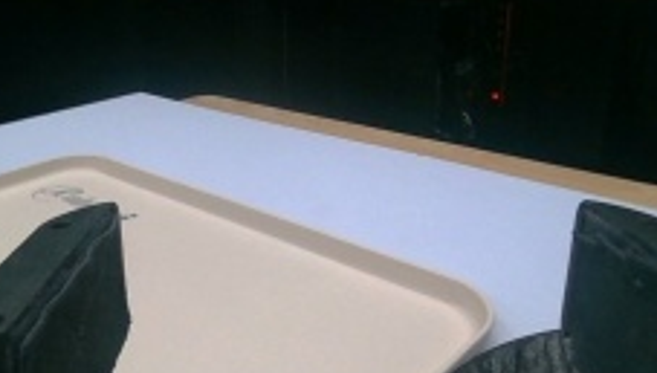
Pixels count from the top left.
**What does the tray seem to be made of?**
The tray looks like it is made of plastic.

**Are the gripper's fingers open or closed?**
Open

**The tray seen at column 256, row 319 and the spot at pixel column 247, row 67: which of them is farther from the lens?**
the spot at pixel column 247, row 67

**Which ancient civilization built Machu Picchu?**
The Inca

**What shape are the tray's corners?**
Rounded

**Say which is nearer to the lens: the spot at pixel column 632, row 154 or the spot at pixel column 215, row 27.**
the spot at pixel column 215, row 27

